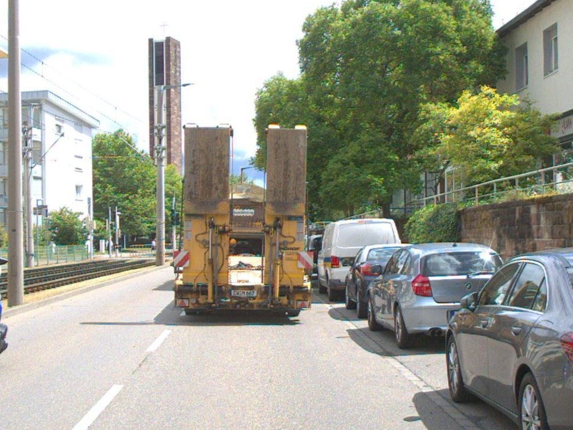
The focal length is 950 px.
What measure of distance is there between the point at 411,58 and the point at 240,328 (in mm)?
14091

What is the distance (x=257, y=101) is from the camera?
31.9 metres

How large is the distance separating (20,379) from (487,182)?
11.7m

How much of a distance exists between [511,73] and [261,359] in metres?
20.2

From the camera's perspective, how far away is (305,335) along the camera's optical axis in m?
15.4

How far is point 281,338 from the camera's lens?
14.9 metres

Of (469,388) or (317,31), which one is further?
(317,31)

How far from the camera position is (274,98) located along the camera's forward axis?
3052 cm

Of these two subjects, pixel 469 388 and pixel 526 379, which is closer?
pixel 526 379

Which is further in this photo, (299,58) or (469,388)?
(299,58)

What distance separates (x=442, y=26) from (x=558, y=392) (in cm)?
2310

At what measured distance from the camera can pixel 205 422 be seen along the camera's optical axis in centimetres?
795

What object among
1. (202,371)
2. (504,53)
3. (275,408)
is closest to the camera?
(275,408)

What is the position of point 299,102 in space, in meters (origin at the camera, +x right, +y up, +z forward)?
(0.42, 3.54, 31.32)

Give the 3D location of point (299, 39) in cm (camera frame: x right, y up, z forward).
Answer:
(40, 531, 3012)

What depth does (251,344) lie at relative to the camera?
548 inches

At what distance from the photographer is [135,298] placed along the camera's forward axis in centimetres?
2384

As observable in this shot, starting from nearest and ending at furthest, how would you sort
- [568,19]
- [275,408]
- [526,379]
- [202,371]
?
[526,379] → [275,408] → [202,371] → [568,19]

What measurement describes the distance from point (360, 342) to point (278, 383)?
428 cm

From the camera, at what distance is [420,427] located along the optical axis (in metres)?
7.93

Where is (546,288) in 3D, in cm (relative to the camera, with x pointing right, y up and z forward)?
(188, -51, 689)

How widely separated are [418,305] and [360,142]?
15697 mm

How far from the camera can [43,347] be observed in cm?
1315
